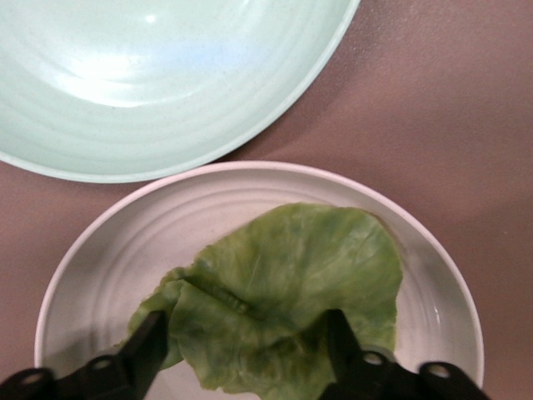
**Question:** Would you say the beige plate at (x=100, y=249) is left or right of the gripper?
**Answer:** left

